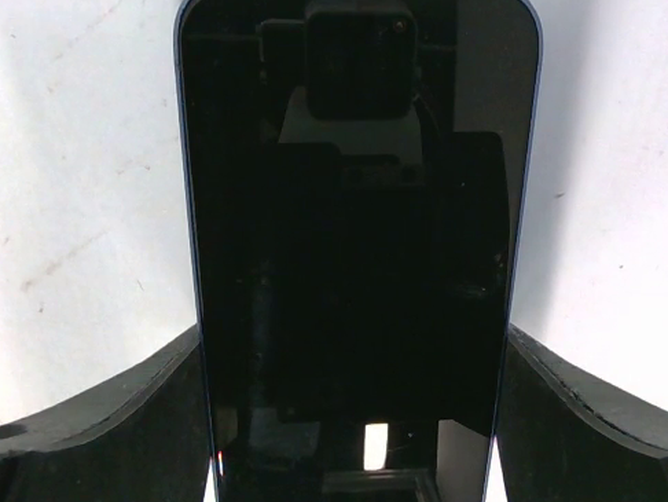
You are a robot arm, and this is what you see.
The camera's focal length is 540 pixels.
* **camera depth of the blue-edged phone near [356, 264]:** 11.4 cm
* **camera range to the point at [532, 220]:** 12.9 cm
* **the blue-edged phone near [356, 264] to the point at [532, 220] dist:** 4.7 cm
* **viewer distance to the point at [587, 464]:** 7.7 cm
